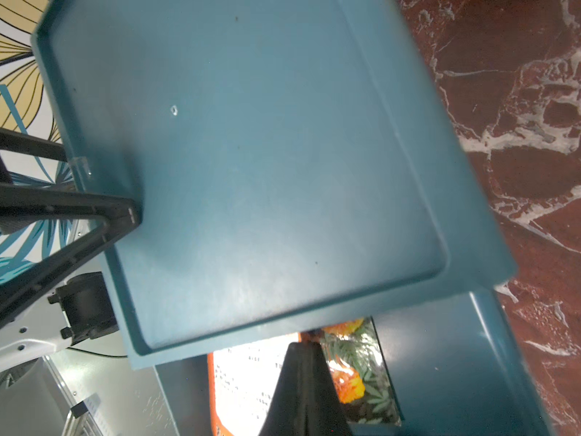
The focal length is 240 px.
<question>ok so the spot at 100,26 and the spot at 210,75, which one is further away from the camera in this shot</question>
<answer>The more distant is the spot at 100,26.</answer>
<question>ok so the spot at 246,221 and the spot at 395,112, which one is further away from the camera in this shot</question>
<answer>The more distant is the spot at 246,221.</answer>
<question>ok so the spot at 351,78 and the spot at 146,66, which one is further away from the camera in this shot</question>
<answer>The more distant is the spot at 146,66.</answer>
<question>Quick one: depth of the spot at 513,23?</question>
<answer>Somewhere near 8.4 in.</answer>
